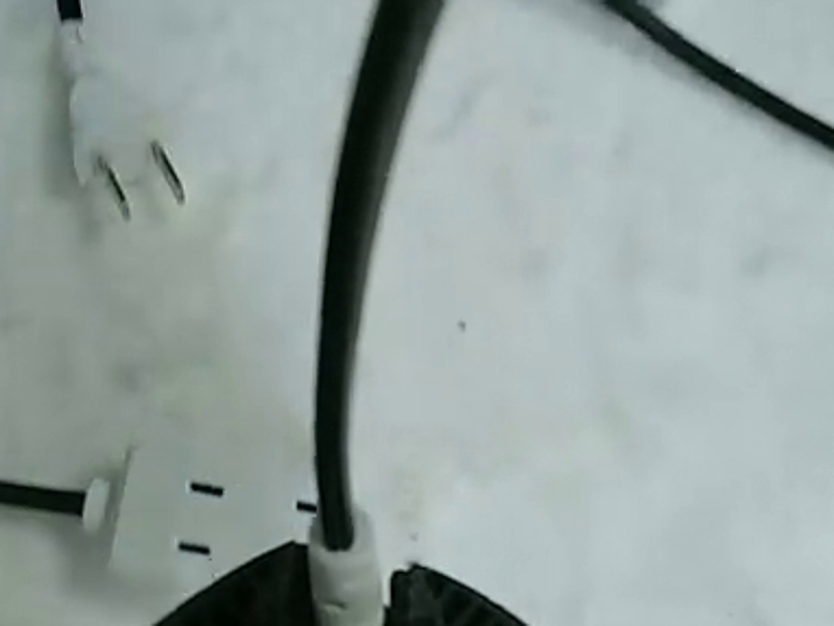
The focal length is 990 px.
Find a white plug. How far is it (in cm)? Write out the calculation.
Position in the image: (116, 149)
Edges: (59, 29), (134, 189)
Size in pixels = √((134 − 59)² + (189 − 29)²) = 177 px
Real size ≈ 4.3 cm
Depth = focal length × real size / size in pixels = 990 × 4.3 / 177 = 24.1 cm
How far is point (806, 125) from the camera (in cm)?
23.5
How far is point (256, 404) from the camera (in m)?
0.230
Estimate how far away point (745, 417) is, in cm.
22.5
